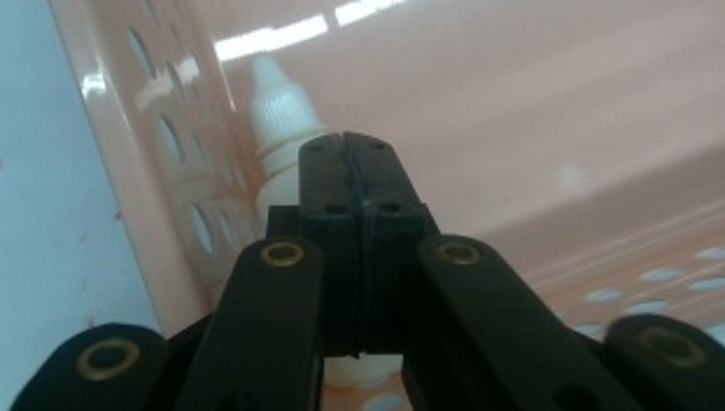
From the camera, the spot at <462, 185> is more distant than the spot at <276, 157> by 1.1 inches.
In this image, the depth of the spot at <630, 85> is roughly 6.2 inches.
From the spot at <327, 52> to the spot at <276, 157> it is 1.8 inches.
